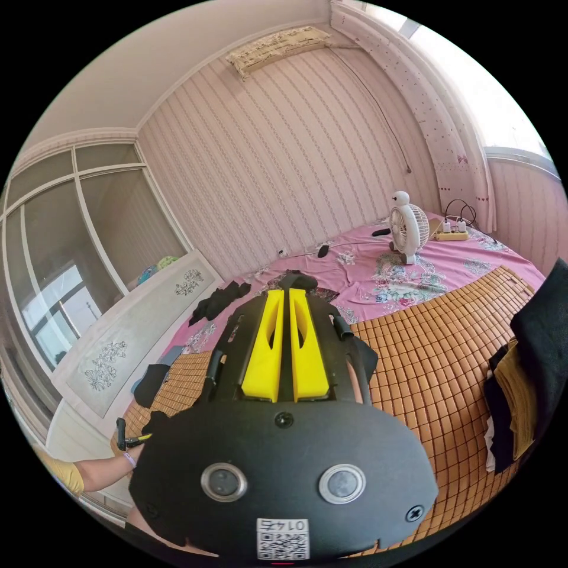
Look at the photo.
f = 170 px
Can you tell how much farther the camera is from the spot at pixel column 193, row 333 than from the spot at pixel column 390, row 234? Tell me briefly.
About 15.7 centimetres further away.
The spot at pixel column 390, row 234 to the spot at pixel column 195, row 363, how far? Tell me briefly.
139.5 centimetres
I want to know how far the spot at pixel column 318, row 151 is from the camera. Tell me briefly.
Maybe 107.2 centimetres.
Taking depth into account, what's the distance between the spot at pixel column 318, row 151 and the spot at pixel column 422, row 357? Tell me briefly.
Estimated: 150.7 centimetres.
Farther one, the spot at pixel column 160, row 301 or the spot at pixel column 372, row 278? Answer in a sentence.
The spot at pixel column 160, row 301 is deeper.
Depth reading at the spot at pixel column 195, row 363? Answer in a sentence.
I'd say 74.7 centimetres.
